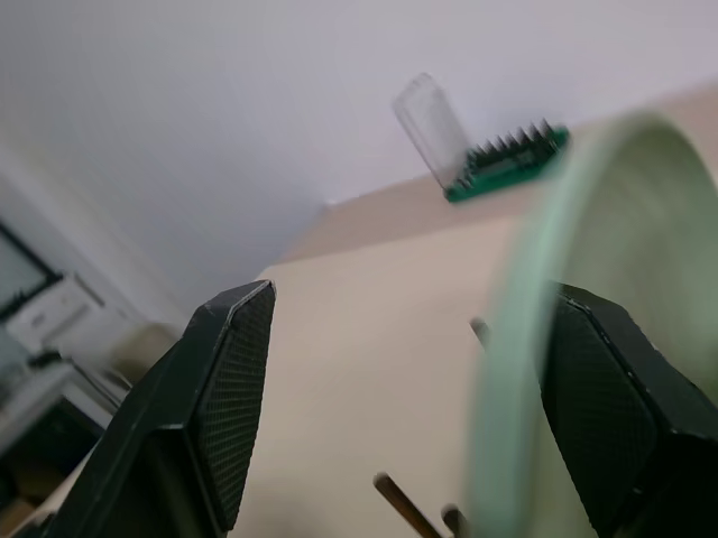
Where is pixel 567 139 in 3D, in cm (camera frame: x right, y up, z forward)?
(28.5, 17.4, 58.9)

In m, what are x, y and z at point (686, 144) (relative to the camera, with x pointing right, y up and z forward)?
(0.104, 0.039, 0.137)

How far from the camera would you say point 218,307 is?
0.077m

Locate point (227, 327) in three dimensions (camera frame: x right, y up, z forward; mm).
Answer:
(-21, -10, 72)

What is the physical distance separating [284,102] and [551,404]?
2.637ft

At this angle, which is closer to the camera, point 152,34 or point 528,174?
point 528,174

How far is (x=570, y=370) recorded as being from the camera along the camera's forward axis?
7.5cm

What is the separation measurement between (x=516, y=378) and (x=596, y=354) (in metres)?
0.014

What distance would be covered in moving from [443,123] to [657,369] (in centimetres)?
66.8

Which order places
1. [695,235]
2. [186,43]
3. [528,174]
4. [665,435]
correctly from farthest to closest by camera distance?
[186,43] → [528,174] → [695,235] → [665,435]

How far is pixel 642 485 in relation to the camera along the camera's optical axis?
0.201 ft

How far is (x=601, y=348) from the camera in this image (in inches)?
2.71

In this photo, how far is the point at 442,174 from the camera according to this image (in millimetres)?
686

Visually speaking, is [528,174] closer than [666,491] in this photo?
No

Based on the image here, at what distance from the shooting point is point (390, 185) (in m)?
0.808

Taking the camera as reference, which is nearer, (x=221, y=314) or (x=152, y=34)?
(x=221, y=314)

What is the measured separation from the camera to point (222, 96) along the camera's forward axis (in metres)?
0.841

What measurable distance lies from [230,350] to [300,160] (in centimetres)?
82.6

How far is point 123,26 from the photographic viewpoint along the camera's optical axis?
2.715 feet

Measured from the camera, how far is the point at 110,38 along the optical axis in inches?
33.72

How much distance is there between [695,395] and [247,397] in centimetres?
7.0

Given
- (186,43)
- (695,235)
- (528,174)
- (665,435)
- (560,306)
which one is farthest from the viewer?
(186,43)
